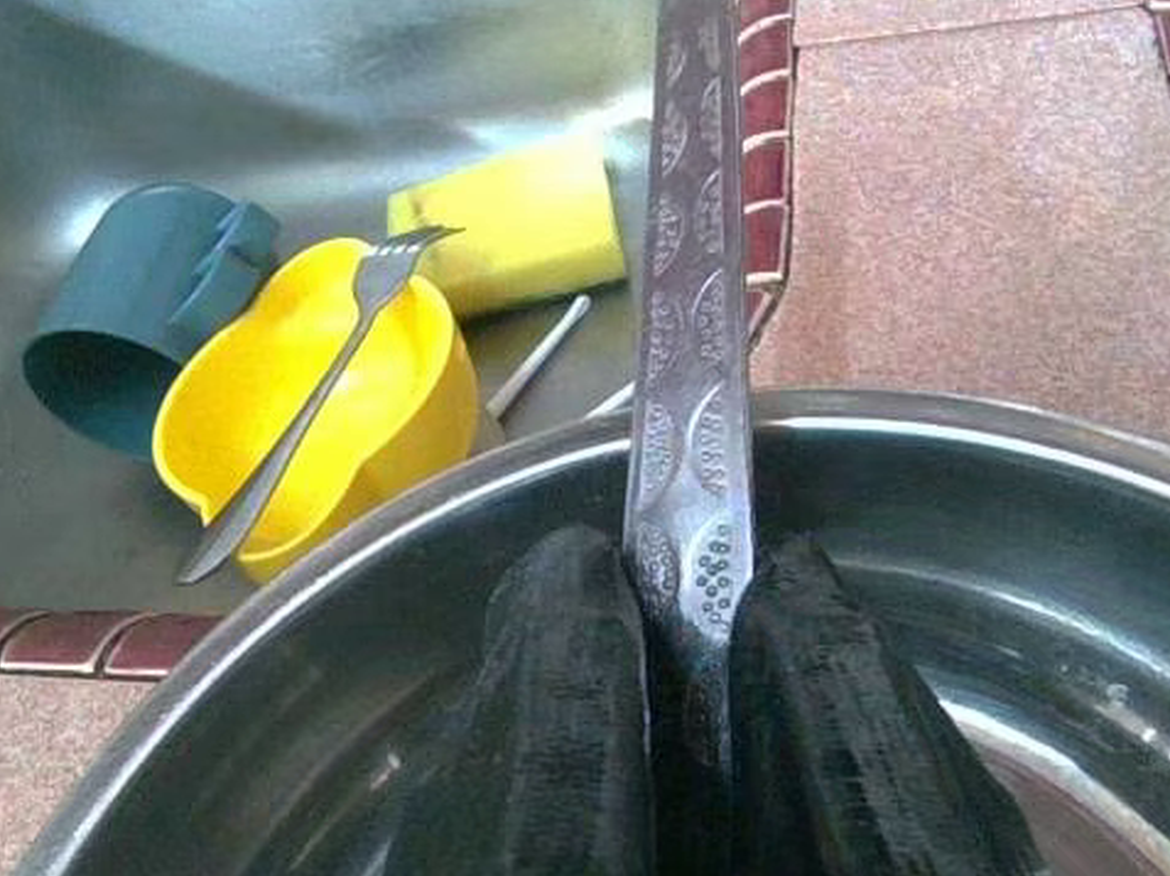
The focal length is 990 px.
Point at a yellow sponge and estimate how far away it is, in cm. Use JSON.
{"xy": [513, 214], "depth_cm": 39.9}
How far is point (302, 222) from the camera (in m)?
0.450
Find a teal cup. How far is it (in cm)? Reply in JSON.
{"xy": [128, 310], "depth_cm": 35.0}
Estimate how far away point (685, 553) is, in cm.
9.4
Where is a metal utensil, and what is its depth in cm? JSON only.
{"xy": [690, 310], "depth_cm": 10.8}
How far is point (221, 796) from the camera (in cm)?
12.4
